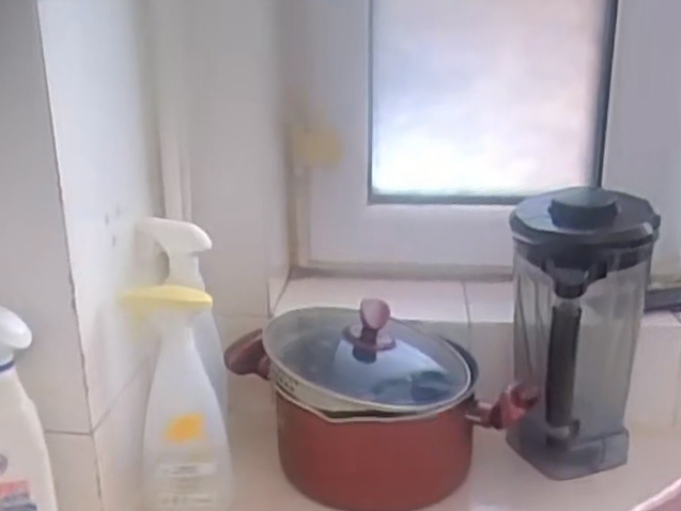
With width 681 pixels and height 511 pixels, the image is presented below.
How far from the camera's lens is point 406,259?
1.226m

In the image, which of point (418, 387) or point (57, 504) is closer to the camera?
point (57, 504)

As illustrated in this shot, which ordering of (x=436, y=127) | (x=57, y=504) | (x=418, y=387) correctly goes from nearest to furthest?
(x=57, y=504) → (x=418, y=387) → (x=436, y=127)

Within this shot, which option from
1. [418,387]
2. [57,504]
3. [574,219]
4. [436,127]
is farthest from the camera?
[436,127]

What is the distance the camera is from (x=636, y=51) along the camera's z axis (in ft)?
3.401

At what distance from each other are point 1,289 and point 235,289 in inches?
19.63

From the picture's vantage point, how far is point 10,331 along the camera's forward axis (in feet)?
2.414

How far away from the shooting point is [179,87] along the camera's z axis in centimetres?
120.8

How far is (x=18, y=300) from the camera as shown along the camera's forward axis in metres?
0.781

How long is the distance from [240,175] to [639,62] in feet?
2.048

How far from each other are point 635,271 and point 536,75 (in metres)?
0.414

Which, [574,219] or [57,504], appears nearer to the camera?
[57,504]

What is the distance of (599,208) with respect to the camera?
890 millimetres

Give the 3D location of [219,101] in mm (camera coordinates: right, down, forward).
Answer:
(-176, -225, 1188)

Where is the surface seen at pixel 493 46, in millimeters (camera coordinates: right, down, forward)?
(228, -313, 1255)

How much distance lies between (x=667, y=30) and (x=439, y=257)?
420mm

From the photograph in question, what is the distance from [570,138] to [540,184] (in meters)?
0.083

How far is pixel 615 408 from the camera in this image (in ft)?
3.164

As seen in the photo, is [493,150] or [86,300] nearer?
[86,300]

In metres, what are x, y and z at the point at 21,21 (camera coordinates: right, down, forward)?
(-0.273, -0.200, 0.688)

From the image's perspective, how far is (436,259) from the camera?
122.8cm

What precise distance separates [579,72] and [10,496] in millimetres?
929

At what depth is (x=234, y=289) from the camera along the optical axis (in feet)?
4.059
